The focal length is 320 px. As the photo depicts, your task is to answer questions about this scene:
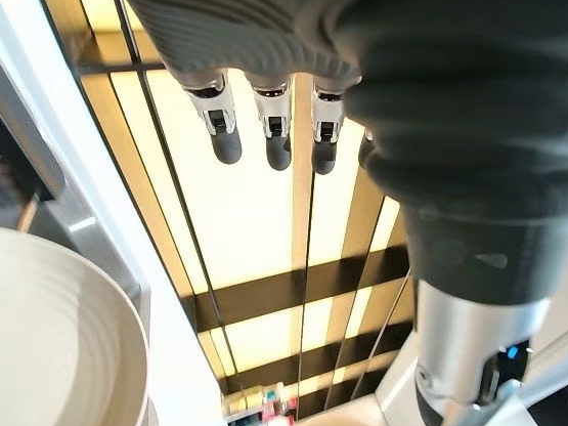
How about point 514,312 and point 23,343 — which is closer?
point 514,312

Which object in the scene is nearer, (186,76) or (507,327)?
(507,327)

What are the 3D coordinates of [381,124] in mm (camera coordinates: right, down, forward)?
(18, -16, 59)

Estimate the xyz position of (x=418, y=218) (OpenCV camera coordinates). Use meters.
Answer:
(0.026, 0.001, 0.061)

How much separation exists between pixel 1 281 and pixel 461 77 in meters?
0.28

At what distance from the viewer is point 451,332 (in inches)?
2.61

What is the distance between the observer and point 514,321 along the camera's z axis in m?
0.06

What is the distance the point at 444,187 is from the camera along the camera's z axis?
2.16 inches

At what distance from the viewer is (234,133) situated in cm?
17.0

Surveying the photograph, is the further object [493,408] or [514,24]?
[493,408]

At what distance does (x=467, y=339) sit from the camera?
2.54 inches

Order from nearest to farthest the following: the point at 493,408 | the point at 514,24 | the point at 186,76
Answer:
the point at 514,24 < the point at 493,408 < the point at 186,76

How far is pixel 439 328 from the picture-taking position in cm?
6.8

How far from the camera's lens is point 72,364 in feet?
0.74

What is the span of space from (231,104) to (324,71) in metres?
0.07

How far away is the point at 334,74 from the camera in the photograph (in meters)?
0.09

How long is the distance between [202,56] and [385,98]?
53 mm

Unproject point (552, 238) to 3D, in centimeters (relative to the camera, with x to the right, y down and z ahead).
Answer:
(4.6, 0.4, 5.2)

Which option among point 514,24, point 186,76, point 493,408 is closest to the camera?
point 514,24

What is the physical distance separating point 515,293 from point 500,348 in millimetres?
14

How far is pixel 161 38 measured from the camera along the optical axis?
0.269ft

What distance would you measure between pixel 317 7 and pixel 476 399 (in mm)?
88
